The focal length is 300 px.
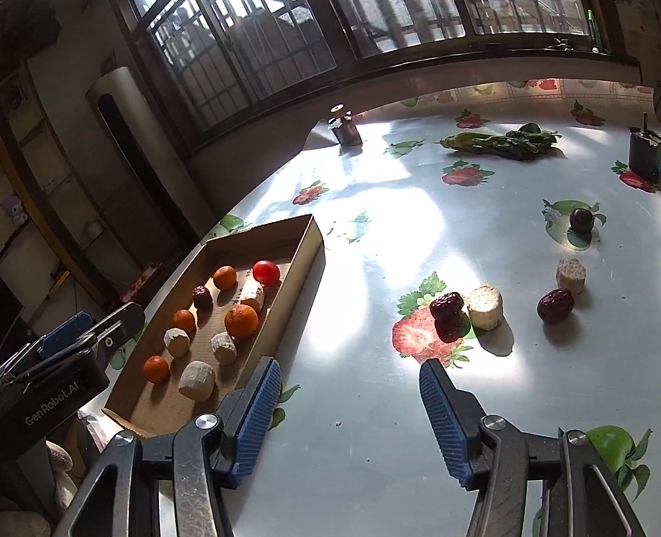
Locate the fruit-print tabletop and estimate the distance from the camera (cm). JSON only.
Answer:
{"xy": [353, 436], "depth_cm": 17.7}

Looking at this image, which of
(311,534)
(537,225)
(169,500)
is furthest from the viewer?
(537,225)

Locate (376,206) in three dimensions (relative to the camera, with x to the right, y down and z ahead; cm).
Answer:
(6.1, -8.4, 39.2)

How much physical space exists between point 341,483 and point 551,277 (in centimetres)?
22.6

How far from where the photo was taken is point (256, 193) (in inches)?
23.09

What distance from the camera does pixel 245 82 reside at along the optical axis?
1.491 m

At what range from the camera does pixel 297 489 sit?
160mm

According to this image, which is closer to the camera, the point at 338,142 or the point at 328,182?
the point at 328,182

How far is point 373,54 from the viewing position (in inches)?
46.34

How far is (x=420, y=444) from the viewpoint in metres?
0.155

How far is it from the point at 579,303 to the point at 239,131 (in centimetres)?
184.0

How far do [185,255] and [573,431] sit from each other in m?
2.205

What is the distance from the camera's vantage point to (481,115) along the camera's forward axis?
519 mm

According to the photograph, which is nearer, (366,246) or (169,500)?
(169,500)

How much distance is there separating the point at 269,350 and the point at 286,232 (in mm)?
180

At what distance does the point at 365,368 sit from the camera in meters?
0.216

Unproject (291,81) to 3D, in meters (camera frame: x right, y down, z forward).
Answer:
(-0.245, -1.105, 1.509)

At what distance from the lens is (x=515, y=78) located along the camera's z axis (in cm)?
85.1

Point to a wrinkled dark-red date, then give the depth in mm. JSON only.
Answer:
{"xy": [446, 313], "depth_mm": 210}
